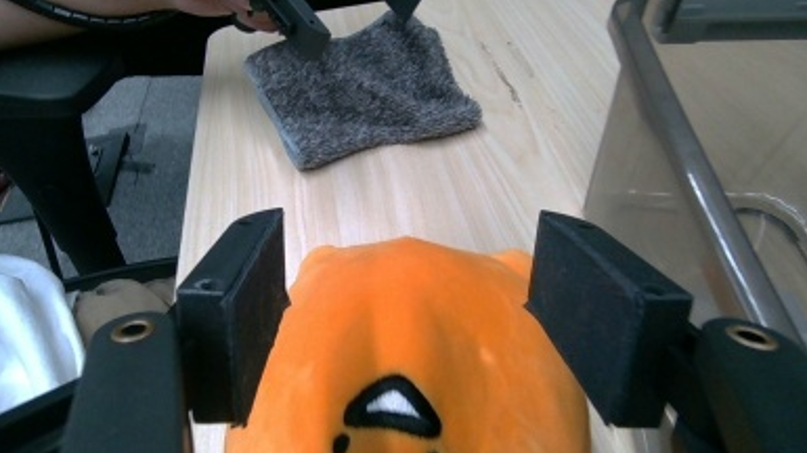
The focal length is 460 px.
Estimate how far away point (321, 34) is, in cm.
24.9
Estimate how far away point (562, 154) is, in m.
0.325
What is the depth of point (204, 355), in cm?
7.1
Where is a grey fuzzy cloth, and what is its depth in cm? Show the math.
Position in the image: (376, 97)
Edge pixels: (270, 115), (449, 65)
Size in pixels = √((449 - 270)² + (115 - 65)²) = 186 px
True size ≈ 14.5 cm
Depth = focal length · true size / size in pixels = 460 · 14.5 / 186 = 35.9 cm
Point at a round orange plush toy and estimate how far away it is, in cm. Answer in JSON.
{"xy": [418, 372], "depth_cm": 12.6}
